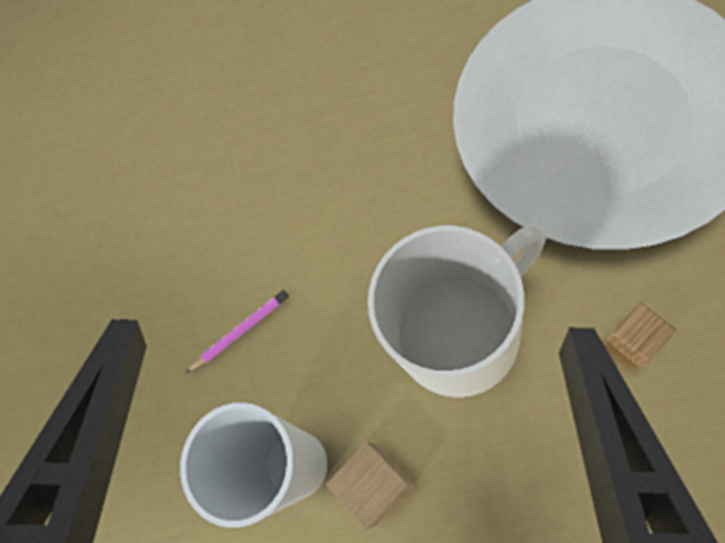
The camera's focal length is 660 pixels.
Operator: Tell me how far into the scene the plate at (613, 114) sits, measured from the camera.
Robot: Approx. 19.4 inches
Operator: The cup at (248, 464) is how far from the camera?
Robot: Approx. 17.4 inches
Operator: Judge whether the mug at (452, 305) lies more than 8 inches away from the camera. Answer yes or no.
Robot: Yes
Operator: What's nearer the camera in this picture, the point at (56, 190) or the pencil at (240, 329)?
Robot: The pencil at (240, 329)
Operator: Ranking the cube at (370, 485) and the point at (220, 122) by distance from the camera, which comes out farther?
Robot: The point at (220, 122)
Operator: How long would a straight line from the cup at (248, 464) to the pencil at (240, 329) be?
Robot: Approx. 4.1 inches
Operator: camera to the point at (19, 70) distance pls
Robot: Approx. 24.8 inches
